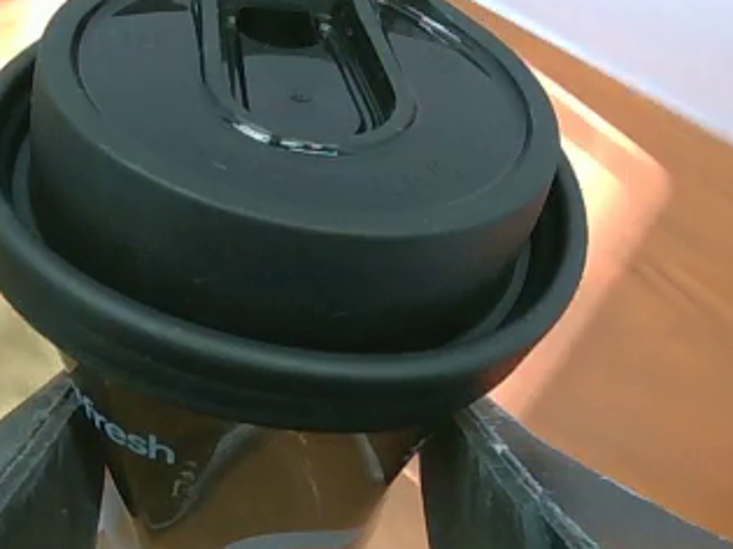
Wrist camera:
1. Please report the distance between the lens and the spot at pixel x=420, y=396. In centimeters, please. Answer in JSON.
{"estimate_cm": 10.4}
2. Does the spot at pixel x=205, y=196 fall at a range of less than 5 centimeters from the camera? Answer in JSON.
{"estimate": false}
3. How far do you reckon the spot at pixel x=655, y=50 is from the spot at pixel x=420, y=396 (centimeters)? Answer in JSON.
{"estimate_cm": 52.6}
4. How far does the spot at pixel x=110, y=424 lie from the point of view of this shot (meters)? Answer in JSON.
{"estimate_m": 0.119}
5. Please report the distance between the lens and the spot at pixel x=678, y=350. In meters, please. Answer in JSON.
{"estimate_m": 0.534}
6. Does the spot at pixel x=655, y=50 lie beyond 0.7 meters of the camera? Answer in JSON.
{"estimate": false}
